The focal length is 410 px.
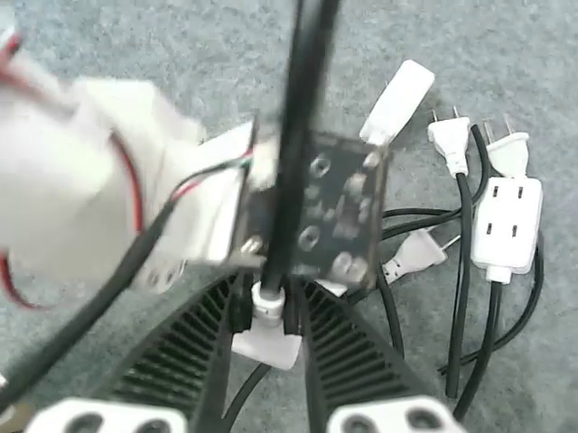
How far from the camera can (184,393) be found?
82 millimetres

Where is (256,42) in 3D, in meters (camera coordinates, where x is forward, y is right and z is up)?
(0.276, -0.019, 0.114)

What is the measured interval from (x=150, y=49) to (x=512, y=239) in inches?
9.85

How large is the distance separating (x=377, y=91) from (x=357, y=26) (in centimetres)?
5.2

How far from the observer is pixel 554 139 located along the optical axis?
25.2 cm

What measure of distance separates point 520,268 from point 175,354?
0.192 metres

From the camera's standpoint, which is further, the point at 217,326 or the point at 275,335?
the point at 275,335

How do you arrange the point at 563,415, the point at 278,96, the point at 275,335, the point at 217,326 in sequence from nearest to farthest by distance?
the point at 217,326
the point at 275,335
the point at 563,415
the point at 278,96

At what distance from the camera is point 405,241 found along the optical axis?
9.15 inches

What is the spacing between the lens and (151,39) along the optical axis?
0.278m

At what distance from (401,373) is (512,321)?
16.8 centimetres

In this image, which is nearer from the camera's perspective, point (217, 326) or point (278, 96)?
point (217, 326)

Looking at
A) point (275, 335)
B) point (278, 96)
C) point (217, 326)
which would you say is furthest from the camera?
point (278, 96)

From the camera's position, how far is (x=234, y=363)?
0.705 feet

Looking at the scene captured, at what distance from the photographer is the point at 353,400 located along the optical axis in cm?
8.1

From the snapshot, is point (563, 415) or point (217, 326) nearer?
point (217, 326)

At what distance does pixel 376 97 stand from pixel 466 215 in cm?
9.3

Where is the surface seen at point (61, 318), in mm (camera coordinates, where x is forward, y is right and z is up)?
(224, -121, -58)

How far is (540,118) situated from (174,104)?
0.755 feet

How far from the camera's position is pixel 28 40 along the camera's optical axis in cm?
28.0

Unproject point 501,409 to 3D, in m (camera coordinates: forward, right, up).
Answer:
(0.208, 0.110, -0.101)

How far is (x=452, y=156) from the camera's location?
9.54 inches

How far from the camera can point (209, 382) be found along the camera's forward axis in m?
0.087
